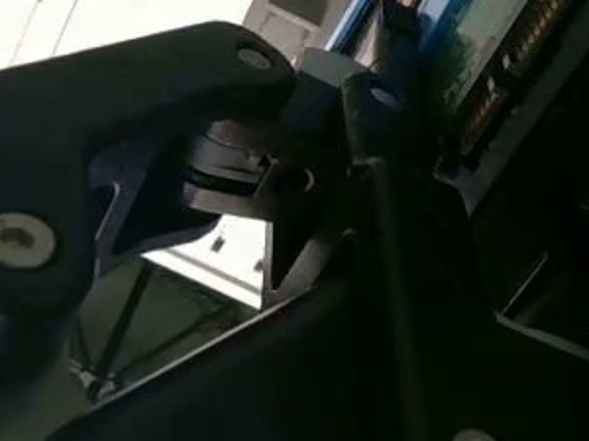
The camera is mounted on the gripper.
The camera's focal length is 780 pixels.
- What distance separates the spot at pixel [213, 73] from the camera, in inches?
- 4.0in.
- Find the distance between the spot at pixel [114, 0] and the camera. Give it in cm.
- 56.0cm.
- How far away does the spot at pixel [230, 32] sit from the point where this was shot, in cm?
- 11.1cm.
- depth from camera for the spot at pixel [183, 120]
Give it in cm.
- 9.7cm.
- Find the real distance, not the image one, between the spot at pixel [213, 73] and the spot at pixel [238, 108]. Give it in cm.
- 0.6cm.
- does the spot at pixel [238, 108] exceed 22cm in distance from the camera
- No.
